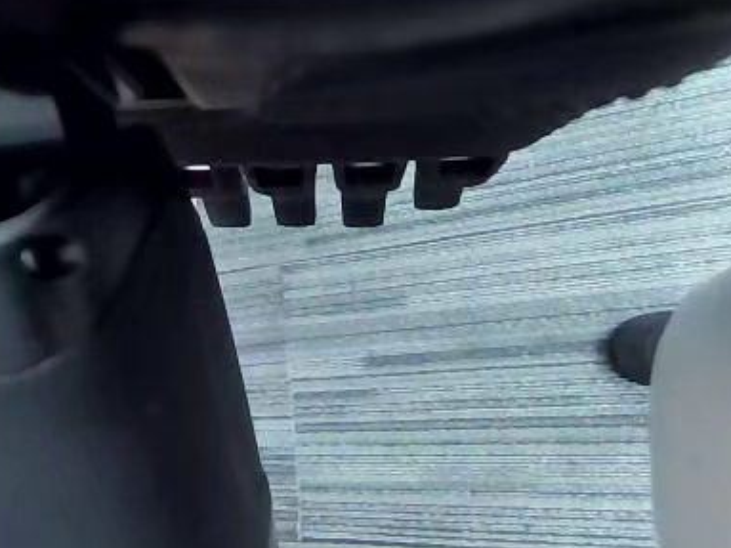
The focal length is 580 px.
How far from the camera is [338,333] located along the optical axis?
646 mm

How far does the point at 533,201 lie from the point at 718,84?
0.185 metres

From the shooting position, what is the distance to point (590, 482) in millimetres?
561

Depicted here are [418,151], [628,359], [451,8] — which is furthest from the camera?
[628,359]

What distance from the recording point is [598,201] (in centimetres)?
58.8

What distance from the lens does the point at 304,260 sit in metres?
0.668

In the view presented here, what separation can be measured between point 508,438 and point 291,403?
0.236m

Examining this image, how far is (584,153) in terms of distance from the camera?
0.597 m

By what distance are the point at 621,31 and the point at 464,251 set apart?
0.573 metres

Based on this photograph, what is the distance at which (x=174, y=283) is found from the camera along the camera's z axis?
0.056 meters

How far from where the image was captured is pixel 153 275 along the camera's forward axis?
0.053 metres

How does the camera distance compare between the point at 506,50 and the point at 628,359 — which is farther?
the point at 628,359

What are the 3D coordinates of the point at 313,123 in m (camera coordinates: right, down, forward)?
(-0.006, -0.016, 0.062)

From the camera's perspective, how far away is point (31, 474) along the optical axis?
4.7 cm

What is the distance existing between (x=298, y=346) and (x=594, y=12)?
0.626m

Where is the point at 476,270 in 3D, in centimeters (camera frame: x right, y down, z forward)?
(11.3, -0.3, 61.2)

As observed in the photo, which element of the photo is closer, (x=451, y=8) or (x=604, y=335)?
(x=451, y=8)

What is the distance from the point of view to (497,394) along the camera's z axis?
0.592 metres

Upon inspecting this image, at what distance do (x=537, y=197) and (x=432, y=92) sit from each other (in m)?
0.574

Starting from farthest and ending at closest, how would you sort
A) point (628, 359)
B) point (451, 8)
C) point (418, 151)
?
point (628, 359) → point (418, 151) → point (451, 8)

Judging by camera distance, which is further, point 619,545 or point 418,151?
point 619,545

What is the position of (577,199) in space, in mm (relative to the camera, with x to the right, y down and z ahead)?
(204, -71, 593)

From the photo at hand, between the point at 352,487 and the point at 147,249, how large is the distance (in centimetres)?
61.5
